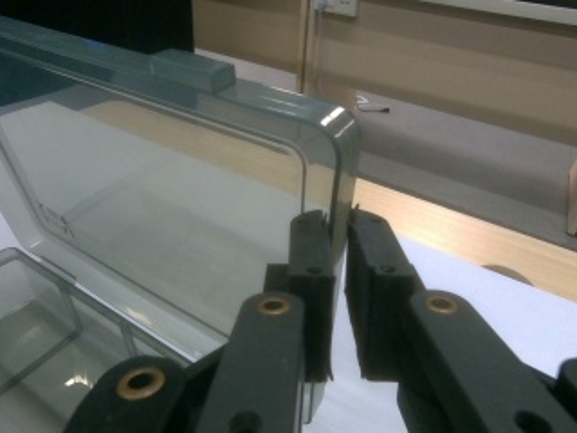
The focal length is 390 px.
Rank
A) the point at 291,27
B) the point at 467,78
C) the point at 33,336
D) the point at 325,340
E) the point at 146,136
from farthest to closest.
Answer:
the point at 291,27
the point at 467,78
the point at 33,336
the point at 146,136
the point at 325,340

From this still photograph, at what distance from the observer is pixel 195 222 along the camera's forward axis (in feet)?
0.562

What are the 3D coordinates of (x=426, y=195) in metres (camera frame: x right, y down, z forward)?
(0.570, -0.086, 1.597)

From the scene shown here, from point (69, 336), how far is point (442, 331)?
0.233 metres

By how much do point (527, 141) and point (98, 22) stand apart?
2.073 m

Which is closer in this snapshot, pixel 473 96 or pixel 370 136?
pixel 473 96

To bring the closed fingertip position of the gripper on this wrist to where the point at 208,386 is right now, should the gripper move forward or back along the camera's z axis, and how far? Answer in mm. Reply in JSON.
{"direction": "back", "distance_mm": 47}

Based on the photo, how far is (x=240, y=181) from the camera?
0.133m

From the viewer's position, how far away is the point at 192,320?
0.208 metres

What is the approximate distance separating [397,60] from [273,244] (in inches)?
59.64

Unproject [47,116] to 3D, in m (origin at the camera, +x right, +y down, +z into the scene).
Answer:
(-0.110, -0.046, 0.181)

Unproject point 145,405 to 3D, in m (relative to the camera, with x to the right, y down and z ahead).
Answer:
(-0.019, 0.025, 0.052)

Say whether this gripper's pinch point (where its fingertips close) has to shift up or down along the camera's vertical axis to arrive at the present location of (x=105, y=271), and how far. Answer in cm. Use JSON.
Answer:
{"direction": "down", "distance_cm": 2.4}

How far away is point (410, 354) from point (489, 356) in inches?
0.71

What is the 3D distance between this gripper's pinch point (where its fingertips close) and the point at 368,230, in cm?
1.8

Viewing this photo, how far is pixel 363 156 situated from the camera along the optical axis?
5.985 feet

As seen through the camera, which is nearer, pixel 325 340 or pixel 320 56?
pixel 325 340

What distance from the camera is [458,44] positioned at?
1335mm

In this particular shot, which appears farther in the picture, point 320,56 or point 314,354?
point 320,56

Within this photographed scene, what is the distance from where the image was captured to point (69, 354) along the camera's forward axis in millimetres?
221

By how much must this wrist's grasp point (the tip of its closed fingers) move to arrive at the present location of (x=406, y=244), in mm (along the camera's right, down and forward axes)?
(83, 14, 201)

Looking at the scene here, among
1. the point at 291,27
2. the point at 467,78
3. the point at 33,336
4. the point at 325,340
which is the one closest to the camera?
the point at 325,340

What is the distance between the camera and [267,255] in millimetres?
157

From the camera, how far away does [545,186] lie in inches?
66.94

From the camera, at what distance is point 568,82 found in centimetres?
121.8

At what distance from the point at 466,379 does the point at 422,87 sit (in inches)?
62.98
